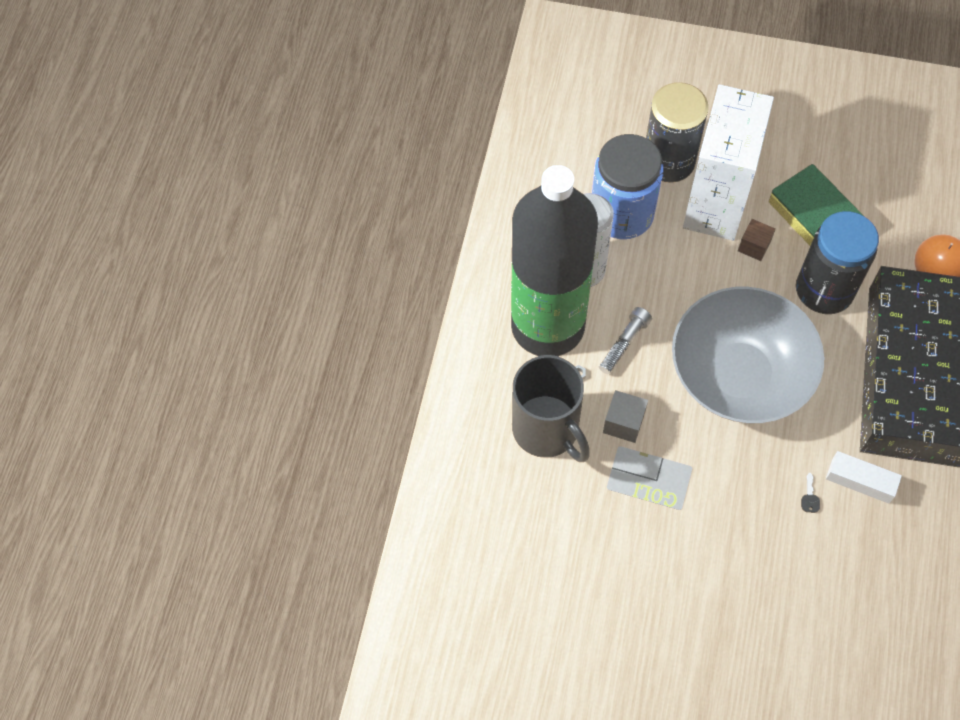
[request] Along the viewing direction, how far away is point (232, 336) (m)? Leave out the unit.
[reply] 2.45
[request] How far back from the lens is the block at (863, 477) (m)? Leave out the unit.
[reply] 1.45
[request] Length of the straight line joining the box at (727, 162) and the block at (863, 477) (m)? Leave out the unit.
[reply] 0.38
[request] What's the depth to the box at (727, 162) (m)? Leave out the unit.
[reply] 1.47
[request] How far back from the lens is the card at (649, 478) (m)? Leave out the unit.
[reply] 1.48
[request] What's the distance from my viewpoint to the sponge at (808, 201) (m)? Leave out the unit.
[reply] 1.60
[request] What depth does the camera see point (323, 545) at (m)? Leave out the unit.
[reply] 2.28
[request] is point (784, 218) further away than 0.95 m from cam
Reply YES or NO.
[reply] YES
